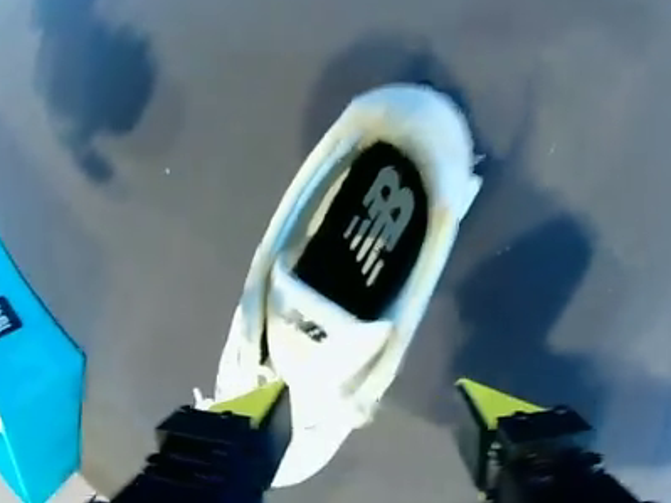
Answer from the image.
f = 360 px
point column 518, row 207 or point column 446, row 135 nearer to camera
point column 446, row 135
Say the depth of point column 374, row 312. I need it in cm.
19.4
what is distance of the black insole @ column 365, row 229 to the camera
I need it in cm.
19.2
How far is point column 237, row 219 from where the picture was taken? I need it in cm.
24.7
